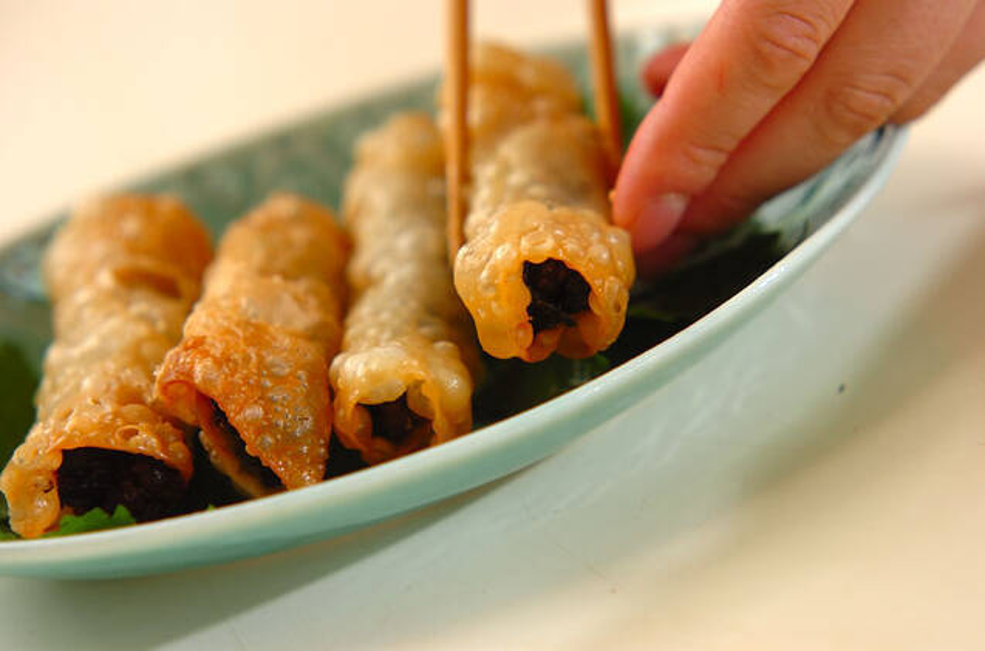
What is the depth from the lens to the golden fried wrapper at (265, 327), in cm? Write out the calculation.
Opposite edges: (284, 193), (252, 497)
Real size across the line of sight ≈ 4.9 cm
Size in the image = √((284 − 252)² + (497 − 193)²) = 306 px
Focal length ≈ 4890 px
Distance = focal length × real size ÷ size in the image = 4890 × 4.9 ÷ 306 = 78.3 cm
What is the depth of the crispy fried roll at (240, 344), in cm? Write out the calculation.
Opposite edges: (284, 193), (251, 496)
Real size across the line of sight ≈ 4.9 cm
Size in the image = √((284 − 251)² + (496 − 193)²) = 305 px
Distance = focal length × real size ÷ size in the image = 4890 × 4.9 ÷ 305 = 78.6 cm
